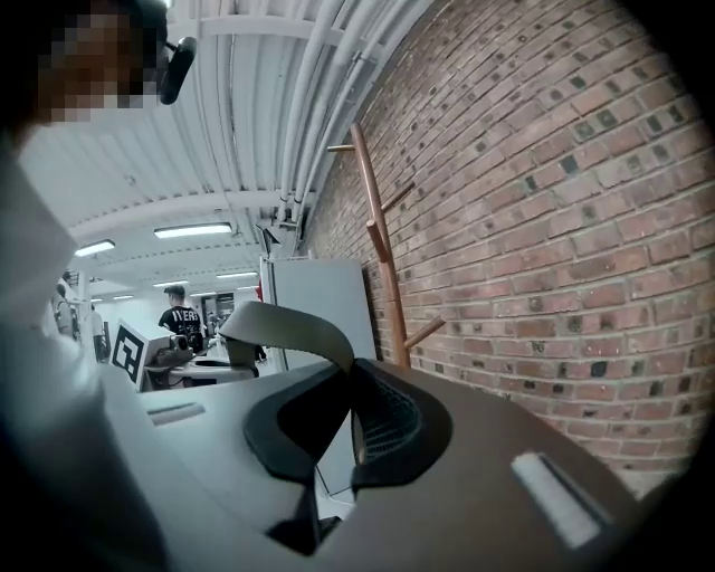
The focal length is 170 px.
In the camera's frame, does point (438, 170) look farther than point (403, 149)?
No

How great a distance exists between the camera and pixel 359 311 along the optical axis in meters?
0.93

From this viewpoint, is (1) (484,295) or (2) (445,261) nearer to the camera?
(1) (484,295)

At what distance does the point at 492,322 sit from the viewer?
0.42 metres

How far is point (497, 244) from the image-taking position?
0.38 meters

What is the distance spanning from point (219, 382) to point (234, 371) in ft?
0.07

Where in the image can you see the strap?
[286, 324]

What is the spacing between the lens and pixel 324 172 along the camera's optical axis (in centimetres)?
165.5

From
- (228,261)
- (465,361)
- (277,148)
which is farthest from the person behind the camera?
(228,261)

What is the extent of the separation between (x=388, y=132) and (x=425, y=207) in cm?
50.0

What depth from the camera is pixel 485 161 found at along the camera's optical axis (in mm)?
359

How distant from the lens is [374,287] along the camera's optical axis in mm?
996

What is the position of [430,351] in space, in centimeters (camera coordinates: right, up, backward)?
(30.5, -29.7, -64.7)

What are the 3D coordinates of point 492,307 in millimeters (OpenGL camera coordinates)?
(393, -79, -415)

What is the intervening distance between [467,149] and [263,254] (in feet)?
13.96

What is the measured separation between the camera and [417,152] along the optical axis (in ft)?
1.88

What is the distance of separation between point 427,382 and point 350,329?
83.3 cm

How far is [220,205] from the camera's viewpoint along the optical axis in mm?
1754
